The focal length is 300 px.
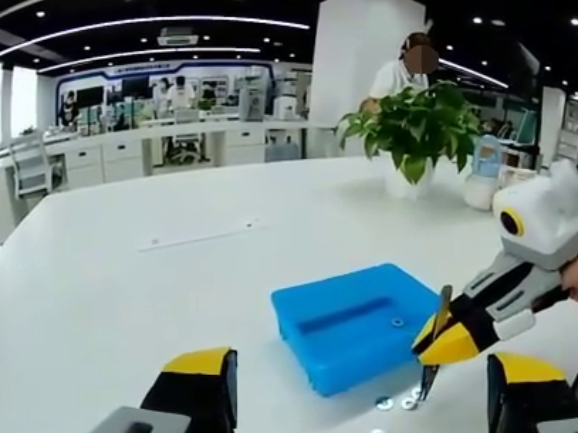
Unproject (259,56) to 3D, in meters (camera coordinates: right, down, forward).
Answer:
(-0.766, -3.193, 5.435)

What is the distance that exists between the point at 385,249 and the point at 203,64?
231.11 inches

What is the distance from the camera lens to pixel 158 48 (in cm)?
485.8

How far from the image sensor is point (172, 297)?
0.39 metres

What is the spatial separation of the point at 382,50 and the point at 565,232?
338.3 cm

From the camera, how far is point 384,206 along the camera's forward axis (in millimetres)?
721

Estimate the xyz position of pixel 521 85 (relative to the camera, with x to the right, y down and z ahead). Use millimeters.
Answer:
(1485, -894, 1389)

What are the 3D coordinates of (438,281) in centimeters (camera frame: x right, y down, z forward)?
(22.4, 10.3, 40.8)

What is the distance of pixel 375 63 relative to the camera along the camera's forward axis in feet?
9.44

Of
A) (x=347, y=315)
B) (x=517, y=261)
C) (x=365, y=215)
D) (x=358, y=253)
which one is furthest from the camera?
(x=365, y=215)

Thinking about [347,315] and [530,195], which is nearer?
[530,195]

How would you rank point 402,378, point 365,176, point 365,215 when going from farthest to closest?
point 365,176, point 365,215, point 402,378

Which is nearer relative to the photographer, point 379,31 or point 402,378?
point 402,378

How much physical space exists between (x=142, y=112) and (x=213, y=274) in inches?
209.80

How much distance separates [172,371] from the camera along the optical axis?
0.09 metres

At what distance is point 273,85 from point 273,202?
5.30 metres

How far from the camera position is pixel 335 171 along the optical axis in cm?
106.2

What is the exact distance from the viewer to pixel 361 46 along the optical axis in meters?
2.77

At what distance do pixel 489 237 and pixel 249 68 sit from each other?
5.91 m

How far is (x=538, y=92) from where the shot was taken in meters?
1.38

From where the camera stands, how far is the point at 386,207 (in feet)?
2.34

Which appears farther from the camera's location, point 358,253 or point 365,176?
point 365,176

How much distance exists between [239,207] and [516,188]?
23.76 inches
